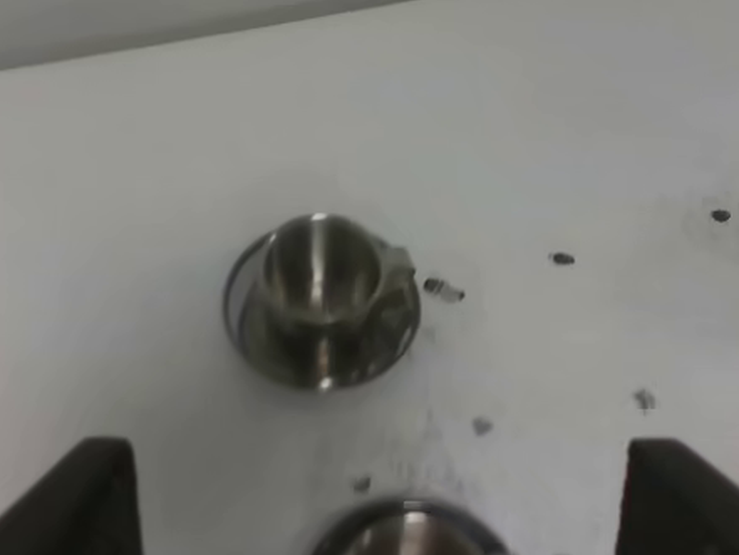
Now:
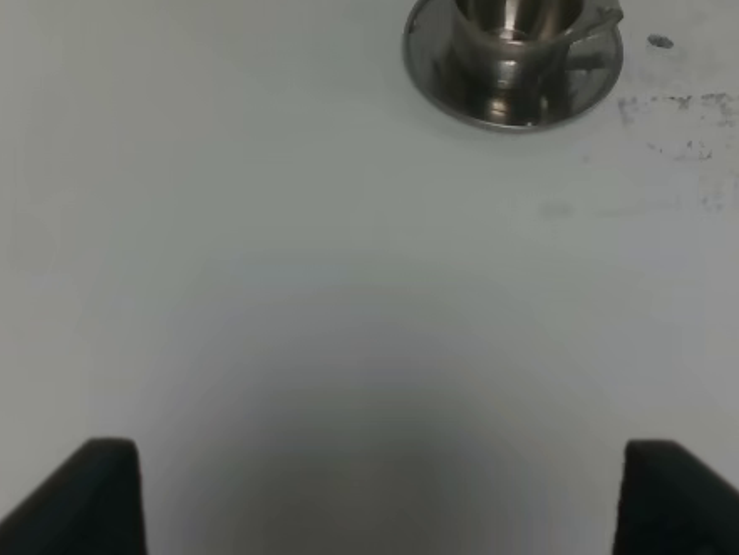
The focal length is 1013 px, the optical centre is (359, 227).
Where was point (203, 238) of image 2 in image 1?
out of view
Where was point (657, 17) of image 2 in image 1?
[556, 531]
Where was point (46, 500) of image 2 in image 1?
on the gripper
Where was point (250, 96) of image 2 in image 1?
out of view
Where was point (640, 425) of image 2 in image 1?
out of view
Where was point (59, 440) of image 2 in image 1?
out of view
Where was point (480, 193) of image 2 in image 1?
out of view
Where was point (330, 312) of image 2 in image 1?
out of view
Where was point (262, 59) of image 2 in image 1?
out of view
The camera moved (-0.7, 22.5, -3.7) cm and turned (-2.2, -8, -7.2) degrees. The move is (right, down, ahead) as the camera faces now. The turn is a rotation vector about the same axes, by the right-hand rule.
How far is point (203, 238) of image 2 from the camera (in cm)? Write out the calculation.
Same point in image 1: out of view, so can't triangulate
Depth by eye ≈ 40.6 cm
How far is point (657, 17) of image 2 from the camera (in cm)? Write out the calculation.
Same point in image 1: (556, 531)
Lens distortion: small
With the camera's turn undone = (556, 531) rotated by (2.2, 8, 7.2) degrees = (665, 531)
Parallax in y = 531 − 17 = 514 px
Pixels from centre = 531 − 227 = 304 px
Depth = (focal length × move down − pixels from centre × move ahead) ÷ parallax = (1013 × 22.5 − 304 × (-3.7)) ÷ 514 = (22792.5 − (-1124.8)) ÷ 514 = 23917.3 ÷ 514 = 46.5 cm
